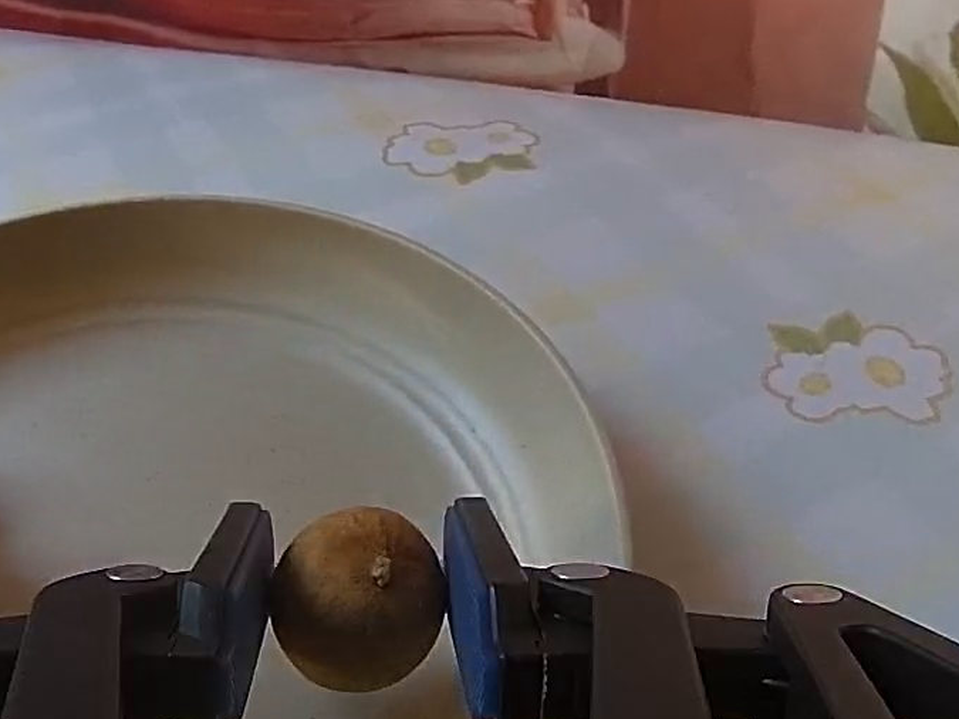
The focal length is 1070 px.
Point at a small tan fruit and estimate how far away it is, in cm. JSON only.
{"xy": [354, 607], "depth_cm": 12.4}
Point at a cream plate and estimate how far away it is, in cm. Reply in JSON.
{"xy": [118, 370], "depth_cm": 23.4}
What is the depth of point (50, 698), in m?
0.07
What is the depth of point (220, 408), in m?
0.22
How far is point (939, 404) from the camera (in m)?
0.21
